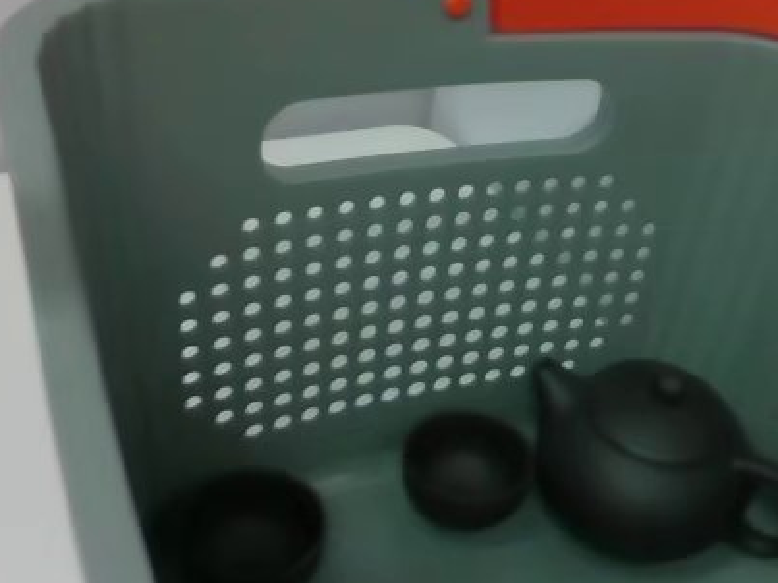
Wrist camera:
| object width the dark teapot | 3.4 inches |
| the dark teapot depth from viewpoint | 16.3 inches |
